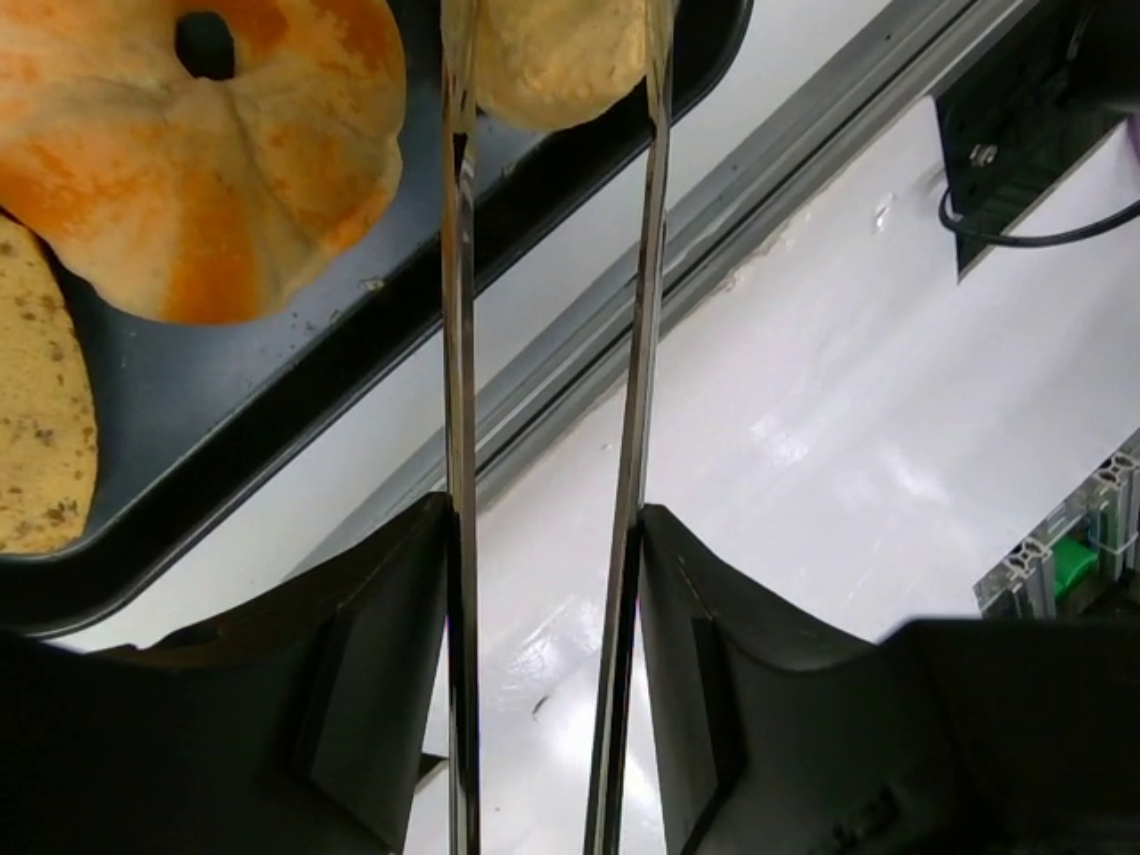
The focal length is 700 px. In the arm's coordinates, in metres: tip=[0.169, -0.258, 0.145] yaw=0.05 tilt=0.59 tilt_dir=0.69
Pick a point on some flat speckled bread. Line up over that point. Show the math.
Flat speckled bread: at (34, 410)
Where the gripper would land: (386, 321)
Offset right in the picture ≈ -0.103 m
Offset up in the picture ≈ -0.004 m
Picture right, in the arm's axes = (cos(yaw), sin(yaw)) = (cos(0.05), sin(0.05)) = (0.999, 0.050)
Picture up, in the arm's axes = (-sin(yaw), cos(yaw)) = (-0.050, 0.999)
Move = offset right * picture right + offset up * picture up = -0.103 * (0.999, 0.050) + (-0.004) * (-0.050, 0.999) = (-0.103, -0.009) m
Goal = tip + move = (0.169, -0.258) + (-0.103, -0.009) = (0.066, -0.267) m
Length of the move = sqrt((-0.103)^2 + (-0.009)^2) = 0.103 m
Lined up before the move (within 0.02 m)? 0.103 >= 0.02, so no
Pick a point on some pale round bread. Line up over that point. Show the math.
Pale round bread: at (561, 56)
Where the gripper would land: (386, 321)
Offset right in the picture ≈ 0.054 m
Offset up in the picture ≈ 0.081 m
Picture right, in the arm's axes = (cos(yaw), sin(yaw)) = (cos(0.05), sin(0.05)) = (0.999, 0.050)
Picture up, in the arm's axes = (-sin(yaw), cos(yaw)) = (-0.050, 0.999)
Move = offset right * picture right + offset up * picture up = 0.054 * (0.999, 0.050) + 0.081 * (-0.050, 0.999) = (0.050, 0.084) m
Goal = tip + move = (0.169, -0.258) + (0.050, 0.084) = (0.219, -0.174) m
Length of the move = sqrt(0.050^2 + 0.084^2) = 0.098 m
Lined up before the move (within 0.02 m)? 0.098 >= 0.02, so no
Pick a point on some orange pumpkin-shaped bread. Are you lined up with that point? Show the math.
Orange pumpkin-shaped bread: at (214, 161)
Where the gripper would land: (386, 321)
Offset right in the picture ≈ -0.043 m
Offset up in the picture ≈ 0.061 m
Picture right, in the arm's axes = (cos(yaw), sin(yaw)) = (cos(0.05), sin(0.05)) = (0.999, 0.050)
Picture up, in the arm's axes = (-sin(yaw), cos(yaw)) = (-0.050, 0.999)
Move = offset right * picture right + offset up * picture up = -0.043 * (0.999, 0.050) + 0.061 * (-0.050, 0.999) = (-0.046, 0.059) m
Goal = tip + move = (0.169, -0.258) + (-0.046, 0.059) = (0.123, -0.199) m
Length of the move = sqrt((-0.046)^2 + 0.059^2) = 0.075 m
Lined up (within 0.02 m)? 0.075 >= 0.02, so no
